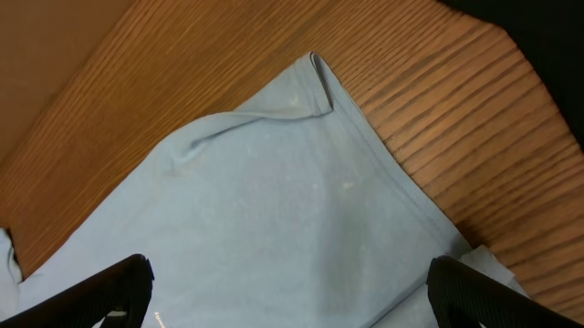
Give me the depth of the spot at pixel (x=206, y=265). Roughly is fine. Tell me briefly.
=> 10 inches, roughly.
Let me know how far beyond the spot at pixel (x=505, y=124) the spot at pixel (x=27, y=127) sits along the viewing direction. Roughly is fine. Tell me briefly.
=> Roughly 8 inches farther from the camera.
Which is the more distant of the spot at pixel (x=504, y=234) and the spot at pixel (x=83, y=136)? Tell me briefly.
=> The spot at pixel (x=83, y=136) is further.
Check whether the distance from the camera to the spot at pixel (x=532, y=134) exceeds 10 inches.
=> no
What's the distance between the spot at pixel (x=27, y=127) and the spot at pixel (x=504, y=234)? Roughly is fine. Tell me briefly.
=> Somewhere around 21 inches.
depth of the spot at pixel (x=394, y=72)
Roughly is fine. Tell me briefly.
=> Estimated at 8 inches.
